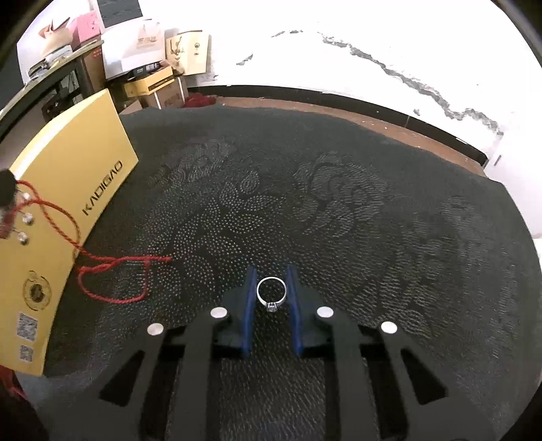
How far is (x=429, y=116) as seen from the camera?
97.6cm

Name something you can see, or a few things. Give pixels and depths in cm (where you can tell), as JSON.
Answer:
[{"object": "dark desk", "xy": [338, 203], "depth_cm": 17.3}, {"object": "ring", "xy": [271, 294]}]

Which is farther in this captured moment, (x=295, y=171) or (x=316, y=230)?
(x=295, y=171)

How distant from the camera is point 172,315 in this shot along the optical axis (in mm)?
121

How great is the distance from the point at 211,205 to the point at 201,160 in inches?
2.69

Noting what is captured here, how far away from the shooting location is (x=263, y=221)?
16.4 centimetres

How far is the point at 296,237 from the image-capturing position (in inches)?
6.10

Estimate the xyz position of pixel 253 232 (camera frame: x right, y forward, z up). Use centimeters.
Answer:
(-1.4, 15.8, -0.7)

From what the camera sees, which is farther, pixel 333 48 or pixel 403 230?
pixel 333 48

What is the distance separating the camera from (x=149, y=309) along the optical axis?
0.401ft

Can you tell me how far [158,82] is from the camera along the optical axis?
2.939 ft

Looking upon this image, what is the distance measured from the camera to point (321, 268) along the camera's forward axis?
14.0cm

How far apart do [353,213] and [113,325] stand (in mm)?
218

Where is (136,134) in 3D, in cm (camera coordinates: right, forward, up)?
(-22.4, 26.7, 14.5)

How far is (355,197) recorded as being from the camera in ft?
0.578

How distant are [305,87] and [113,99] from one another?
134.4 cm

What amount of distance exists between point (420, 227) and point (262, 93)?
1468mm
